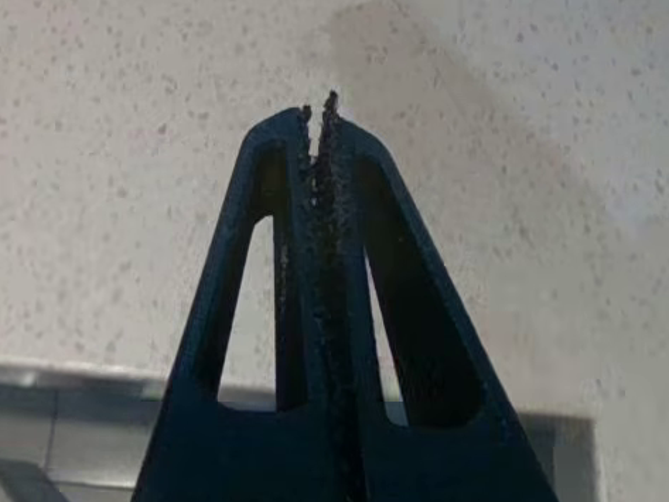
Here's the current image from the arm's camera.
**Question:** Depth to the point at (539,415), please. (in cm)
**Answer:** It's roughly 33.7cm from the lens.

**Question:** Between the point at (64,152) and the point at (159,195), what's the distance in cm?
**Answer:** That's roughly 4.0cm.

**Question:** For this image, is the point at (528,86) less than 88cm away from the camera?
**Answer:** Yes

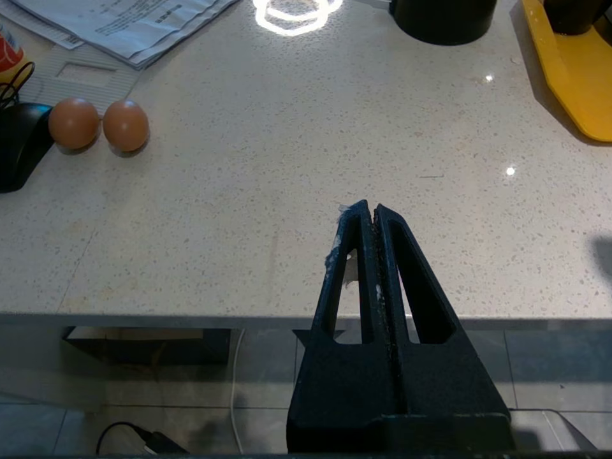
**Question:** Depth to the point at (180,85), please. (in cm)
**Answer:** It's roughly 51.5cm from the lens.

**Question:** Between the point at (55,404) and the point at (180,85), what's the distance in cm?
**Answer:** That's roughly 82.7cm.

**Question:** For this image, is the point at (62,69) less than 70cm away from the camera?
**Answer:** Yes

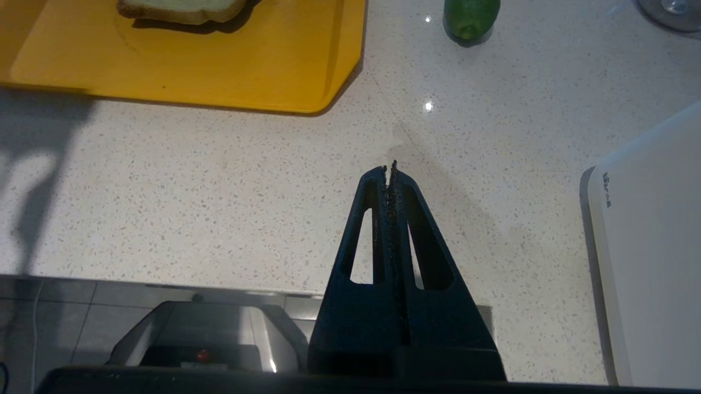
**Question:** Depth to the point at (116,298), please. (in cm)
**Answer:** It's roughly 108.0cm from the lens.

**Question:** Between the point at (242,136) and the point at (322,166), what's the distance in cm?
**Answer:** That's roughly 9.3cm.

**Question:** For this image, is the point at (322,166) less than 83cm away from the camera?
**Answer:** Yes

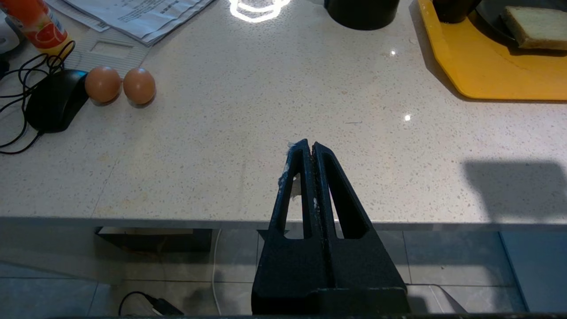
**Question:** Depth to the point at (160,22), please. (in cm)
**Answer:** It's roughly 52.9cm from the lens.

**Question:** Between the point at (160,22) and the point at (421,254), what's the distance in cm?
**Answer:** That's roughly 119.0cm.

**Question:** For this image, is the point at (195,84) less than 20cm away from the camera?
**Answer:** No

